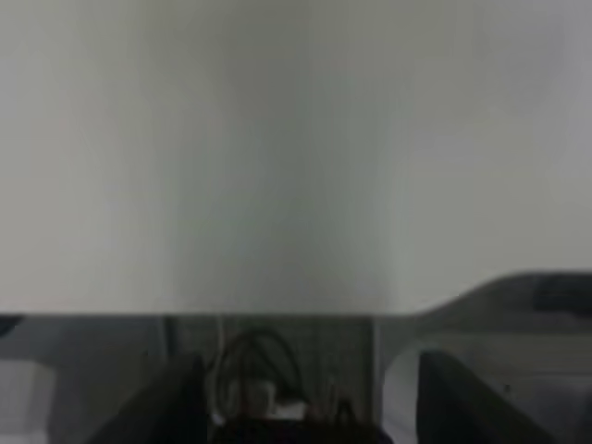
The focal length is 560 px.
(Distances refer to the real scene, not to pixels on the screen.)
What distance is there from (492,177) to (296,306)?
0.115m

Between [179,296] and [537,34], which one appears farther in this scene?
[179,296]

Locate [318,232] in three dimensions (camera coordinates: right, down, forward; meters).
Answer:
(0.012, 0.006, 0.272)

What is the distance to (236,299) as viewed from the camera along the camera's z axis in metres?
0.295

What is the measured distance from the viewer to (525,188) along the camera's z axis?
0.819 feet

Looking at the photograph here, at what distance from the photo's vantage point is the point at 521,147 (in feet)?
0.798

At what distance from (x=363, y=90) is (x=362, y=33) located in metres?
0.023

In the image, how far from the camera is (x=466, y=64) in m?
0.234

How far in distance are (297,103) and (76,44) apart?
103 millimetres

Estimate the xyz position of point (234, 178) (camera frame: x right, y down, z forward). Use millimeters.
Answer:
(-29, -19, 269)

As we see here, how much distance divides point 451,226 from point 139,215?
153 mm

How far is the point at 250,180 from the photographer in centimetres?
26.8

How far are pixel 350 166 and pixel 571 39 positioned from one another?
10.1 centimetres

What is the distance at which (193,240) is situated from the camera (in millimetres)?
285

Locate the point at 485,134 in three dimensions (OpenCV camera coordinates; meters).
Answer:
(0.082, -0.036, 0.243)

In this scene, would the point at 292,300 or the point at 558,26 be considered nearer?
the point at 558,26

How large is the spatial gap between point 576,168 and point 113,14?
0.211 m

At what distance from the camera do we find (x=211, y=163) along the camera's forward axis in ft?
0.880

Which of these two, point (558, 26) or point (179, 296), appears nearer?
point (558, 26)

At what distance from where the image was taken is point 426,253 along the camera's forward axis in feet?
0.881

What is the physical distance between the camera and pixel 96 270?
0.988ft
